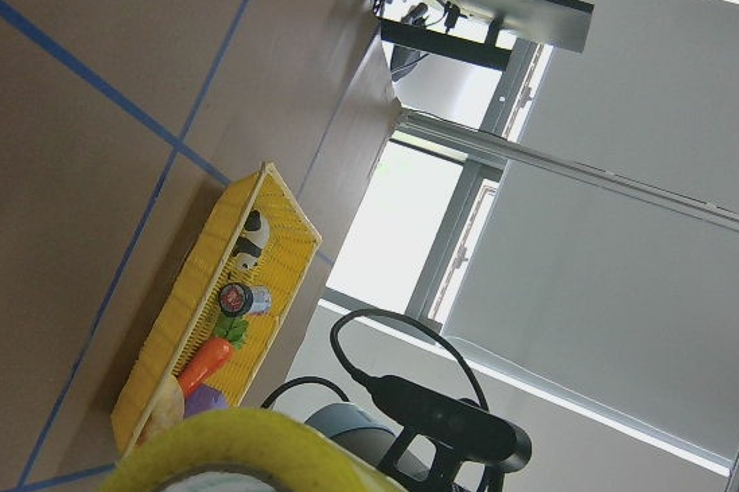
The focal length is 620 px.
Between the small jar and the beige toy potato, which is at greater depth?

the small jar

